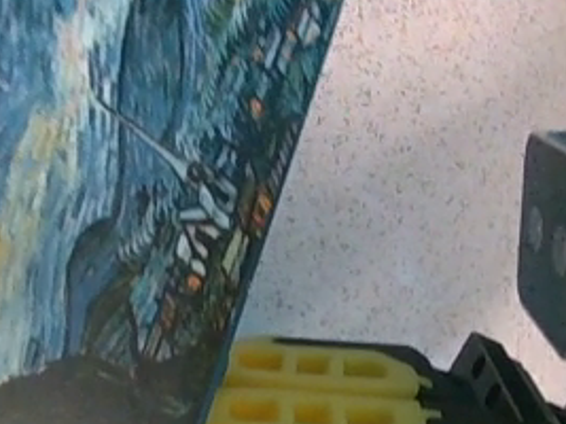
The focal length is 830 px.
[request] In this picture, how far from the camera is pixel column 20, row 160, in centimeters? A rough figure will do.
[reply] 11 centimeters.
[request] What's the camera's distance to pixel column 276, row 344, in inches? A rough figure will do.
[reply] 8 inches.
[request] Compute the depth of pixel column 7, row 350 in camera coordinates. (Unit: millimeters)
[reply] 106 millimeters.
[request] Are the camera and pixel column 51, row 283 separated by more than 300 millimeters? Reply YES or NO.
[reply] NO.
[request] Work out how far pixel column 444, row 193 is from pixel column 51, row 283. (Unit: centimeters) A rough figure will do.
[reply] 30 centimeters.
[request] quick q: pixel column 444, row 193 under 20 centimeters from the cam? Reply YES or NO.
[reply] NO.
